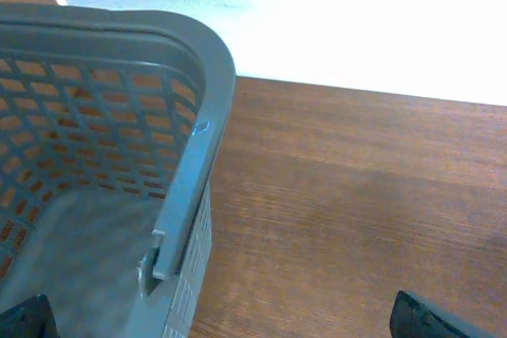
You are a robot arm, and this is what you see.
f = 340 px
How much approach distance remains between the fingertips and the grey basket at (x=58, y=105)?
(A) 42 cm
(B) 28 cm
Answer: (B)
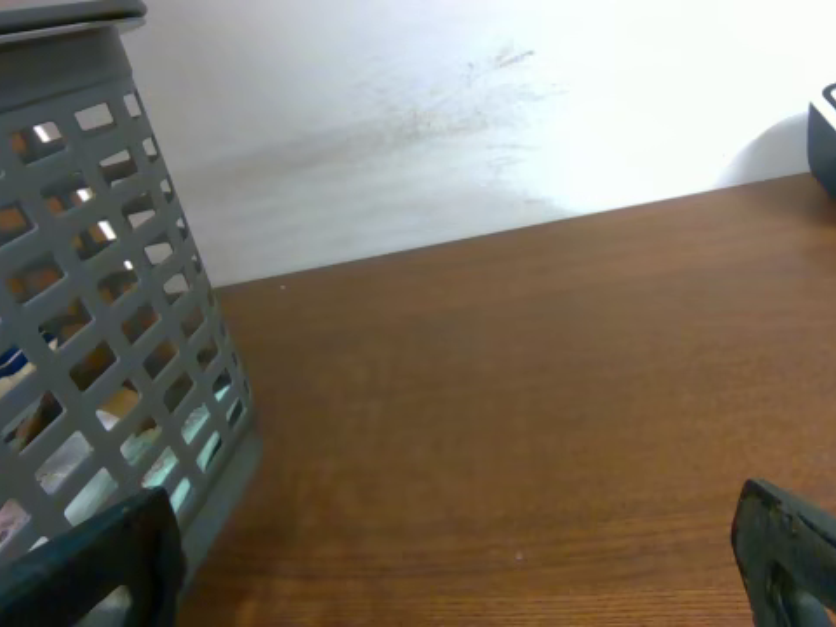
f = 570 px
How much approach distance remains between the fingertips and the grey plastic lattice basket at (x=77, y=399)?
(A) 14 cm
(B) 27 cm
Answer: (A)
